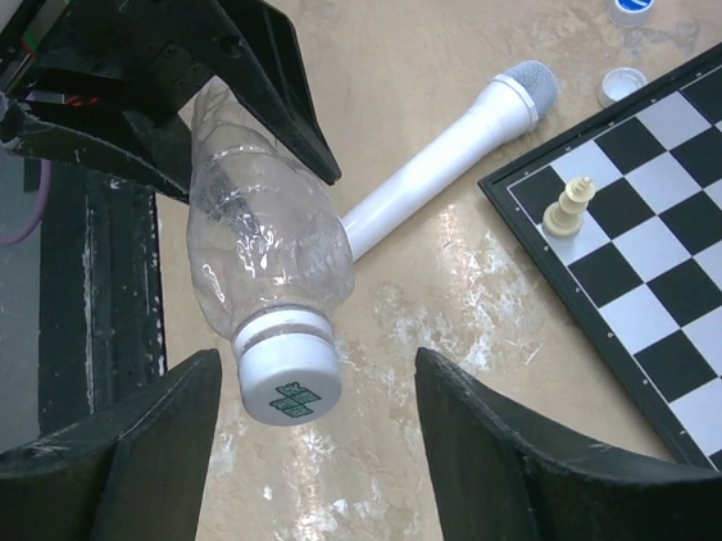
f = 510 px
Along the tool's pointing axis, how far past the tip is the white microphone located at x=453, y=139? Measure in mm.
246
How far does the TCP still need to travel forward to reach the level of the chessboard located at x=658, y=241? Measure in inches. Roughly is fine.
6
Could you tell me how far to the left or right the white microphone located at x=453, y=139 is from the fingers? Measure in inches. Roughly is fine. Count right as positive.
+4
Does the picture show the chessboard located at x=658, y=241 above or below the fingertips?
above
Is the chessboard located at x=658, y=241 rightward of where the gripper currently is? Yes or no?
yes
